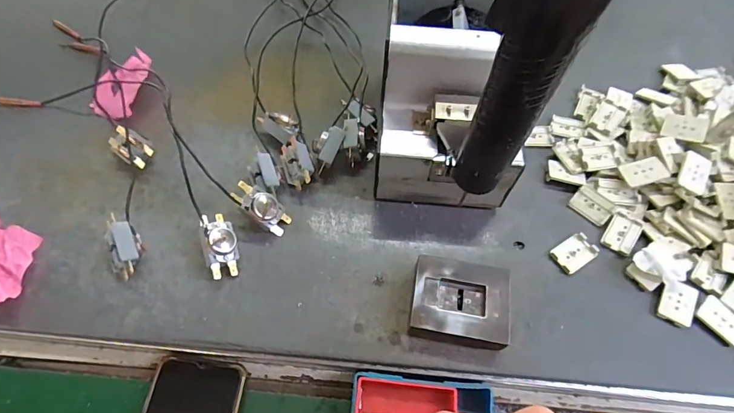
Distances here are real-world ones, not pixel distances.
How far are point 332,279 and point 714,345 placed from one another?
0.333 metres

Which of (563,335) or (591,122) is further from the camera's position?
(591,122)

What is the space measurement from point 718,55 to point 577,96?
0.643 feet

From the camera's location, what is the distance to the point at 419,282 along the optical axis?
0.361 m

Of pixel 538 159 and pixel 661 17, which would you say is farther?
pixel 661 17

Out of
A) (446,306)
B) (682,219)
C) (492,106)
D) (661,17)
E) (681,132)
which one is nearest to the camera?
(492,106)

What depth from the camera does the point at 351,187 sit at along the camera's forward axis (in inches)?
17.01

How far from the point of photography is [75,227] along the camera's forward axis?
397 millimetres

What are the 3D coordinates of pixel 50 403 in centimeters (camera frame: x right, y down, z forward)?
(-27.5, 17.1, 35.7)

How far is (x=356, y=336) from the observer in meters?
0.359

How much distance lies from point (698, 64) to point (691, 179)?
208 mm

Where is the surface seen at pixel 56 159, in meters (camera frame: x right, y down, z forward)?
(-0.327, -0.050, 0.434)

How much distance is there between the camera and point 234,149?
45.1 cm

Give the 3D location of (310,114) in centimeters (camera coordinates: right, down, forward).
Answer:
(-6.3, -10.3, 46.7)

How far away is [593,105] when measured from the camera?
0.479m

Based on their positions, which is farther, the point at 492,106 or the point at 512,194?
the point at 512,194

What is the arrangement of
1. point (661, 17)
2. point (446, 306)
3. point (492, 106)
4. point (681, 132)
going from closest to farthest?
1. point (492, 106)
2. point (446, 306)
3. point (681, 132)
4. point (661, 17)

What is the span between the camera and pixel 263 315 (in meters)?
0.366

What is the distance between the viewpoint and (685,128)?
0.432 m

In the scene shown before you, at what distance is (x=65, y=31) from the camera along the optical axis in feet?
1.716

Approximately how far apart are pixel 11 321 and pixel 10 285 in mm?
31

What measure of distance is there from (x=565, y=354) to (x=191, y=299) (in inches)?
12.94

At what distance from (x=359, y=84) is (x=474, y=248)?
214 mm
